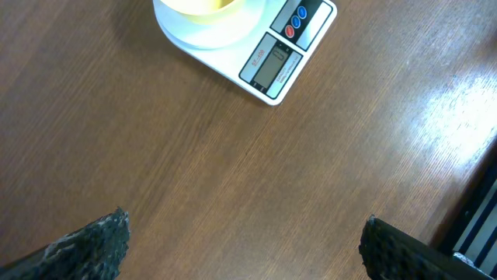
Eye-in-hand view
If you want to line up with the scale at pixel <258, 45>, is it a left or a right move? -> Right.
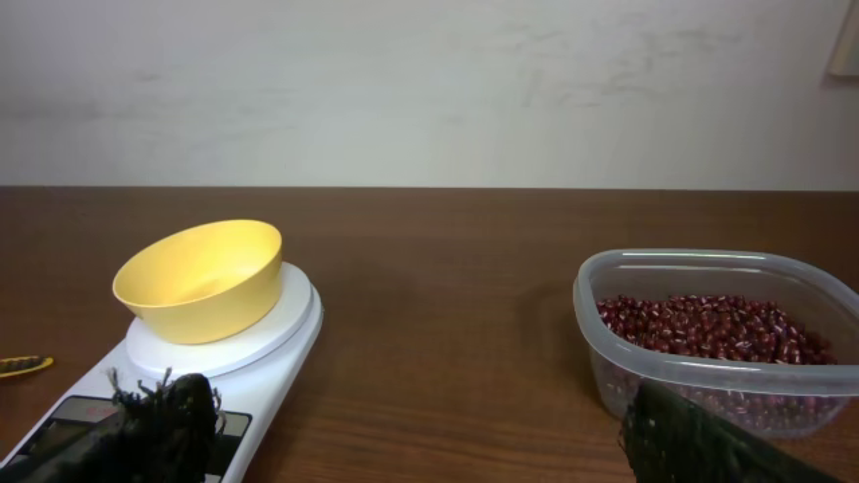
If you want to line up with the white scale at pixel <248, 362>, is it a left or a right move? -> Left.
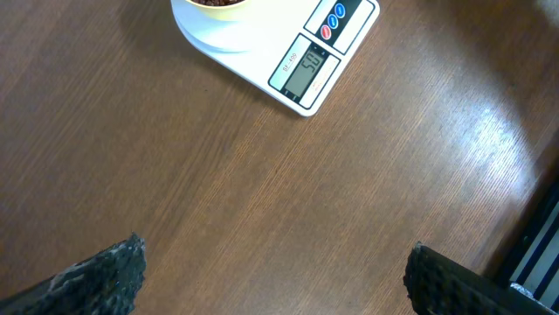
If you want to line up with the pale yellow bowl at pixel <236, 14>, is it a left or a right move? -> Left.
